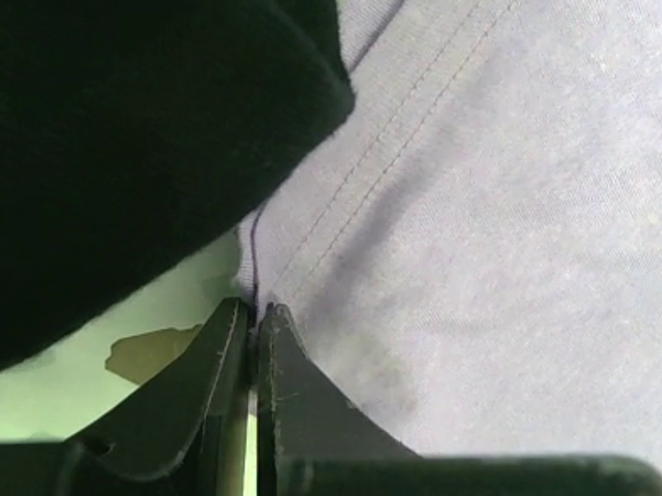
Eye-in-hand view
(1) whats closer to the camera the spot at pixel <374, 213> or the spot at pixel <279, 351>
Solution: the spot at pixel <279, 351>
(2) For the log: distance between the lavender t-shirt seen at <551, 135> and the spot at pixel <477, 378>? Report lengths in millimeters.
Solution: I'd say 65 millimetres.
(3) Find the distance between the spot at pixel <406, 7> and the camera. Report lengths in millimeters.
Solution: About 142 millimetres from the camera.
